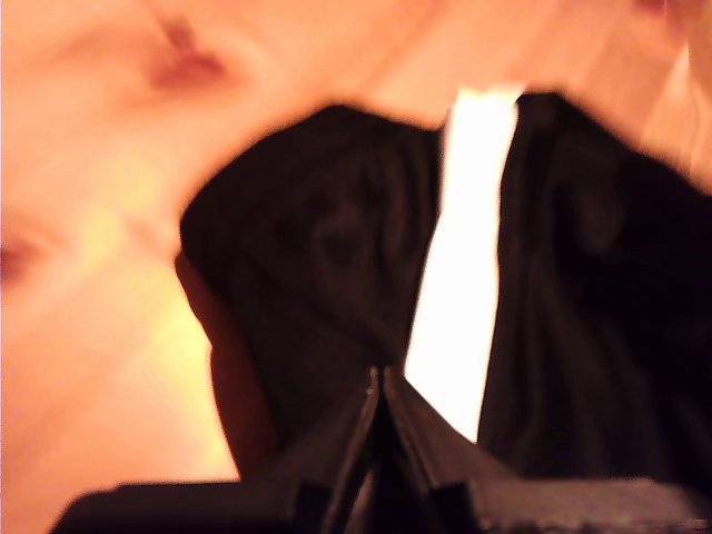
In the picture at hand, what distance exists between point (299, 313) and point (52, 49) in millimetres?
183

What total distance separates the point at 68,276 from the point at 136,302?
0.028m

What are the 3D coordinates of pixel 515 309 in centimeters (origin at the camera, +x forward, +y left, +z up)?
(26.9, -7.8, -1.7)

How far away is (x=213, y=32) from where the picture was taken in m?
0.276

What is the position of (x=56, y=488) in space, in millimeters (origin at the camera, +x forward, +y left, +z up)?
(178, 110, -75)

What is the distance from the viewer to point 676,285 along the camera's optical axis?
0.273 meters

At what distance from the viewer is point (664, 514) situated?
52 mm

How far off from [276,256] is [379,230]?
2.24 inches

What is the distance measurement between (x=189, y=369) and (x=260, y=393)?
3.1cm

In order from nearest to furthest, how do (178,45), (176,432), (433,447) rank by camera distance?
(433,447) < (176,432) < (178,45)

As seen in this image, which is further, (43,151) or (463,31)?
(463,31)

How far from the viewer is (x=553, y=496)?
2.16 inches

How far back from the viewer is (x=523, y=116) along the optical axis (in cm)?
30.6

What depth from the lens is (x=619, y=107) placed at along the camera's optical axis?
31.4 cm

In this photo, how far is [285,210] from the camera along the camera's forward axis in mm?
245

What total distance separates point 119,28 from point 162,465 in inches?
8.73

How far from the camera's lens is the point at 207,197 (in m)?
0.240

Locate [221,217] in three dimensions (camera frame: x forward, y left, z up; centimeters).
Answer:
(24.0, 7.0, 2.9)

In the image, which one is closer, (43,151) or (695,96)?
(43,151)

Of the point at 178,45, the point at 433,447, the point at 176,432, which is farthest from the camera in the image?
the point at 178,45

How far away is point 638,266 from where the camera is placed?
0.280 metres

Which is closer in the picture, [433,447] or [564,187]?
[433,447]

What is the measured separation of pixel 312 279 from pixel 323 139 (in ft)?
0.273
